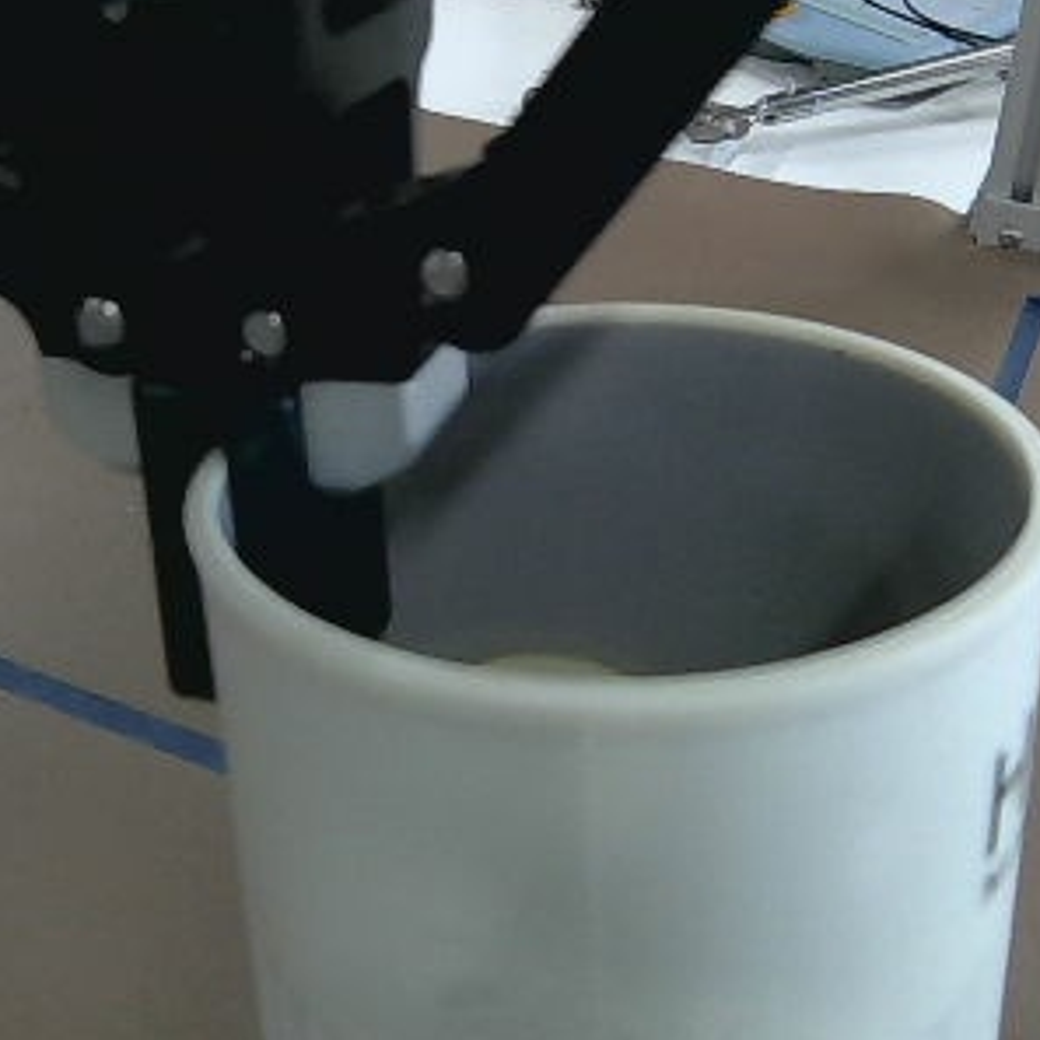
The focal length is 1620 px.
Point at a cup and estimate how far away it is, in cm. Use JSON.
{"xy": [628, 817], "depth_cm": 14.8}
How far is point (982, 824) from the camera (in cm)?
16.3
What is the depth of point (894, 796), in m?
0.153
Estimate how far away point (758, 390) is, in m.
0.200
